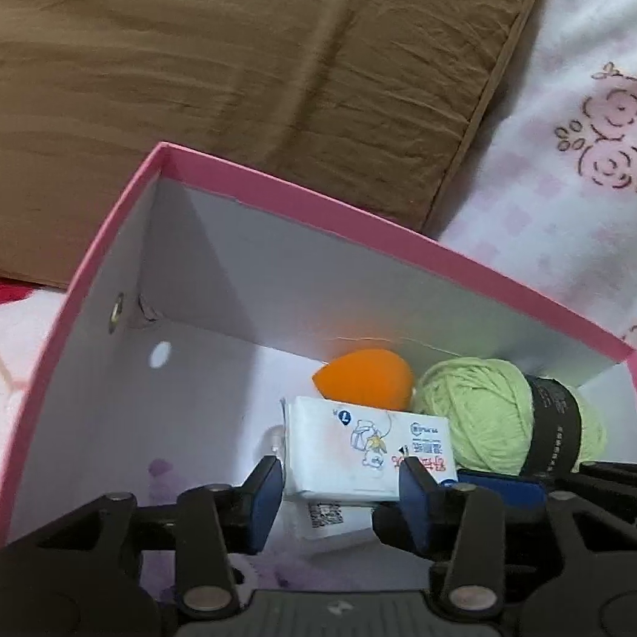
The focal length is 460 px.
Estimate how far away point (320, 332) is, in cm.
23.8
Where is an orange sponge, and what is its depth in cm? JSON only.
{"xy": [365, 379], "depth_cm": 23.5}
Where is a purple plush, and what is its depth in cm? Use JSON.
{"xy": [162, 473], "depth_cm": 19.5}
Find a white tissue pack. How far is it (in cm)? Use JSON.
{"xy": [362, 454], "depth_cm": 18.5}
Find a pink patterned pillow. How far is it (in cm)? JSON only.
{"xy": [635, 170], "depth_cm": 18.6}
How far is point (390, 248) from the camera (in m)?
0.185
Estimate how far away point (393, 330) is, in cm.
23.1
